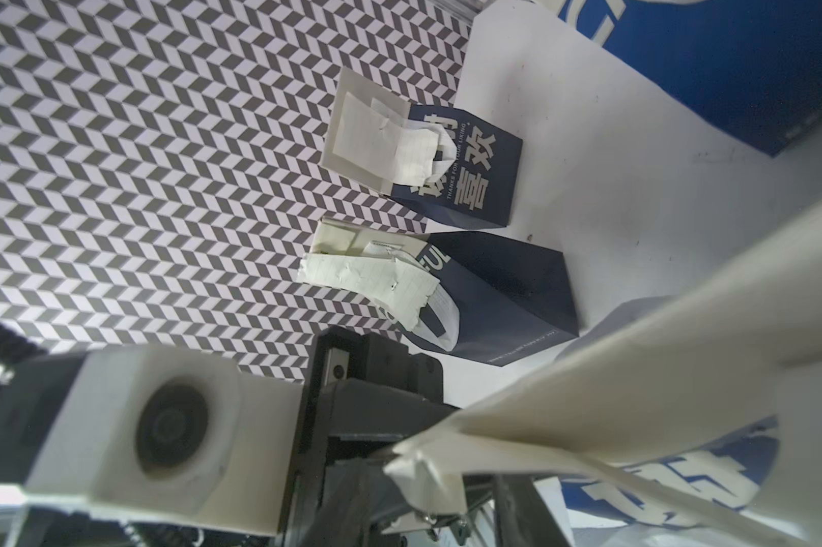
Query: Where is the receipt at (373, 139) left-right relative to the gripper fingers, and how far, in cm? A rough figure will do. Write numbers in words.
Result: Left by five centimetres
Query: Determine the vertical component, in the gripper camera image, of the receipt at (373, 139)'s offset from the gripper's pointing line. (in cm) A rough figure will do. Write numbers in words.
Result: Up by four centimetres
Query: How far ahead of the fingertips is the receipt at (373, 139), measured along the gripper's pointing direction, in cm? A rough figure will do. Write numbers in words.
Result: Thirty-seven centimetres
